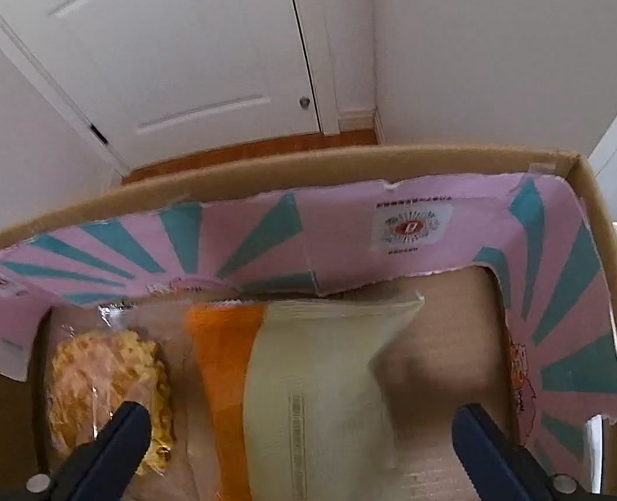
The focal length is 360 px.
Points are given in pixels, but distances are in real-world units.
Going straight from the spot at pixel <543, 407> to the spot at pixel <229, 451> covers 13.0cm.
The spot at pixel <11, 246> has a depth from the camera of 12.0cm.
The estimated depth of the spot at pixel <390, 265> from the camera is 15.6cm.
The depth of the spot at pixel <52, 58> exceeds that of the spot at pixel <8, 404> by 57.9cm.
The direct distance between the spot at pixel <52, 58> and the spot at pixel <11, 246> works out to 103.6cm.
The z-distance from the camera to the spot at pixel <229, 451> is 11.8cm.
The spot at pixel <179, 249> and the spot at pixel <390, 265> are 9.0cm apart.
